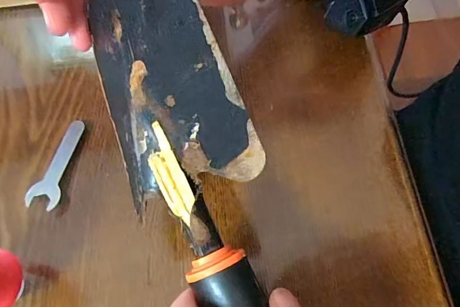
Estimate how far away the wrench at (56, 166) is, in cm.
25.4
